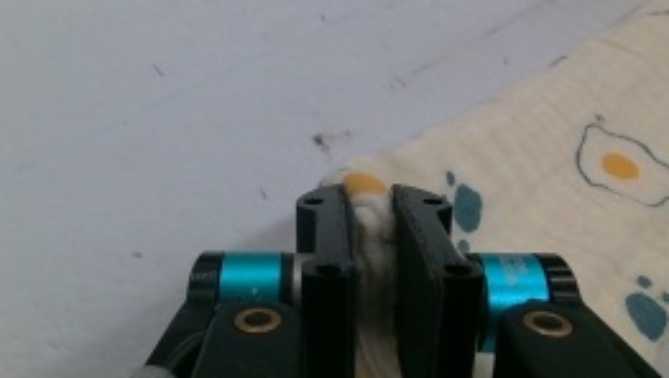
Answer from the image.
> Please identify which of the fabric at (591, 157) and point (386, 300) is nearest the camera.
That's point (386, 300).
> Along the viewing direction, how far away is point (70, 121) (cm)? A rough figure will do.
It's about 16 cm away.
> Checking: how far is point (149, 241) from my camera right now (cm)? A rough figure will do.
That's 14 cm.
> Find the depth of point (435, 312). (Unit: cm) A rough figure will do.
8 cm or so.
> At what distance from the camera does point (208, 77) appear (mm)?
About 180 mm.
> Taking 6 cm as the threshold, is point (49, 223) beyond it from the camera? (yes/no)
Yes
